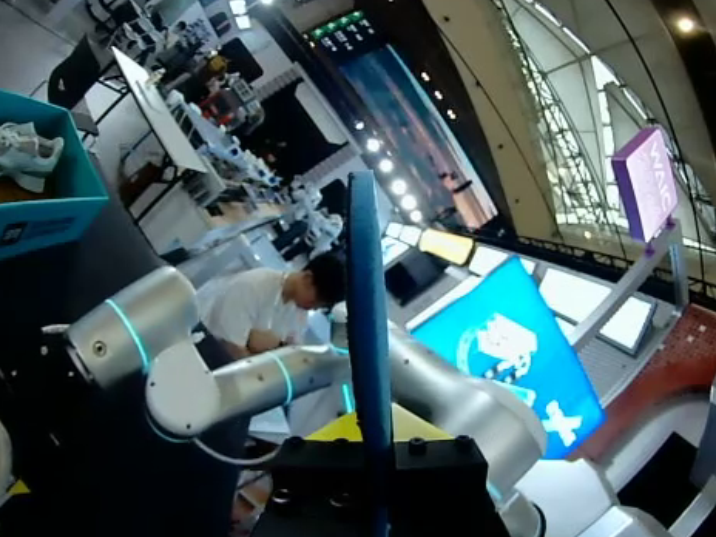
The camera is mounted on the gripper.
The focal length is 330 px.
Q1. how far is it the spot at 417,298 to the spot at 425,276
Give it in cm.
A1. The segment joining the spot at 417,298 and the spot at 425,276 has a length of 42.5cm.

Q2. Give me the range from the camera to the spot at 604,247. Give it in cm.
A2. The range from the camera to the spot at 604,247 is 405.3cm.

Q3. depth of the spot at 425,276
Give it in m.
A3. Measured from the camera, the spot at 425,276 is 5.703m away.

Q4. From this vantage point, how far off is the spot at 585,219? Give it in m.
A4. In this image, the depth of the spot at 585,219 is roughly 4.951m.

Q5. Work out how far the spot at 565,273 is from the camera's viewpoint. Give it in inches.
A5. The range from the camera to the spot at 565,273 is 122.7in.

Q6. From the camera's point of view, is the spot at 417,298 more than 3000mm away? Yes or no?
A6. yes

